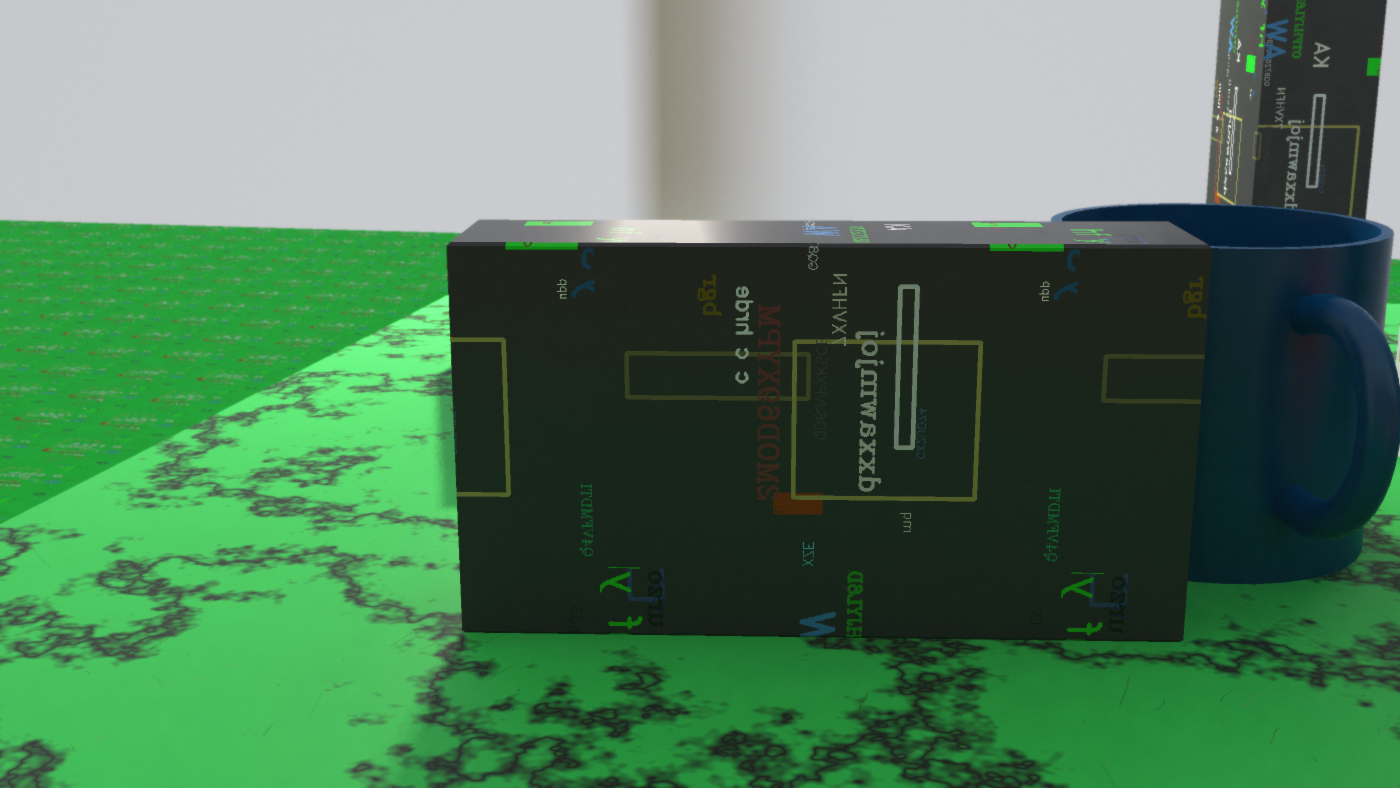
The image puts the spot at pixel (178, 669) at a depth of 370 millimetres.
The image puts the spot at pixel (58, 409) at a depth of 3106 millimetres.
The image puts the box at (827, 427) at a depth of 374 millimetres.
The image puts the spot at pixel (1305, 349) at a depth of 407 millimetres.
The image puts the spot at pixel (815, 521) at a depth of 380 millimetres.
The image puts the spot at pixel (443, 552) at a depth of 447 millimetres.
